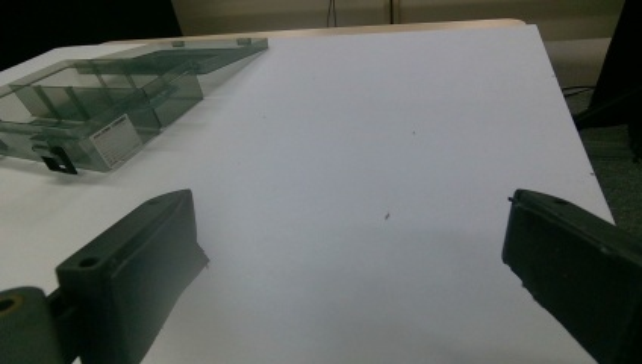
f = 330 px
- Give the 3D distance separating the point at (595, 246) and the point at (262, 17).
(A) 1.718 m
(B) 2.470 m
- (A)
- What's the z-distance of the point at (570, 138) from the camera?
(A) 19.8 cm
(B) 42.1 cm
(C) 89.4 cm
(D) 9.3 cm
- (A)
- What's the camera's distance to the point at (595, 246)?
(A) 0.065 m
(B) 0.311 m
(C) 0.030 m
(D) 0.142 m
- (A)
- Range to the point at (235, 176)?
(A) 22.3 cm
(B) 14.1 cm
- (A)
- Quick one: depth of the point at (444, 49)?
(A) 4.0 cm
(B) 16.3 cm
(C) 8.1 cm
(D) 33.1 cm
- (D)
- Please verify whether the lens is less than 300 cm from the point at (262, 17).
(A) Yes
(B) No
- (A)
